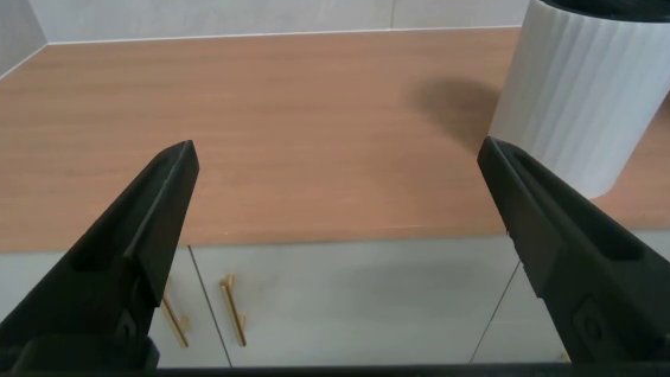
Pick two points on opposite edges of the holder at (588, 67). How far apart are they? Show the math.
True size ~ 15.0 cm
Edge pixels: (522, 27), (657, 108)
Size in the image = sqrt((657 - 522)**2 + (108 - 27)**2) = 157 px
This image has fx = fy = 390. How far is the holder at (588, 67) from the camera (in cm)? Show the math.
Distance from the camera = focal length * true size / size in the image = 390 * 15.0 / 157 = 37.3 cm
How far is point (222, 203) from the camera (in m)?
0.44
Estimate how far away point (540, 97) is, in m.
0.40
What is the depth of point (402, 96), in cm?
63.8
